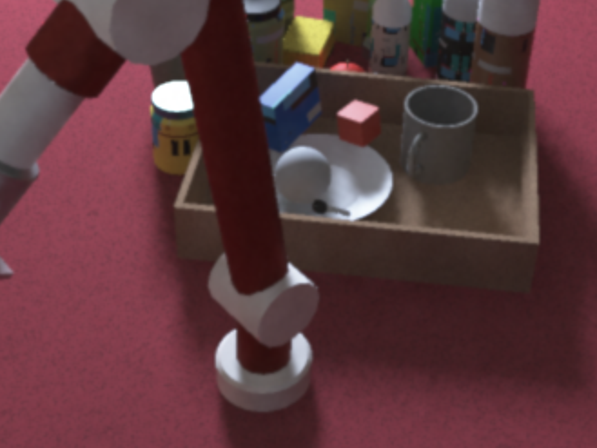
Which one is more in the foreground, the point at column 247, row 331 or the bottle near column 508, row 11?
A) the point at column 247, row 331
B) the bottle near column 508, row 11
A) the point at column 247, row 331
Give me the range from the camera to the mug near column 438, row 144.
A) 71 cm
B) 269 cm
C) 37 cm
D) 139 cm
D) 139 cm
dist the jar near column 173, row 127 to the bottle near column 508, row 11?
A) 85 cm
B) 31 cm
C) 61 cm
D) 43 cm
D) 43 cm
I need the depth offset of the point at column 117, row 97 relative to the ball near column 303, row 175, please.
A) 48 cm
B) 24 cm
B) 24 cm
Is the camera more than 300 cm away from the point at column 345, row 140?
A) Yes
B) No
B) No
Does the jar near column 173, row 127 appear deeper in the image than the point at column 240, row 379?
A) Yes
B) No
A) Yes
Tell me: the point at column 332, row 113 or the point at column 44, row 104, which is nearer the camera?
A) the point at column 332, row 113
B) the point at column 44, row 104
B) the point at column 44, row 104
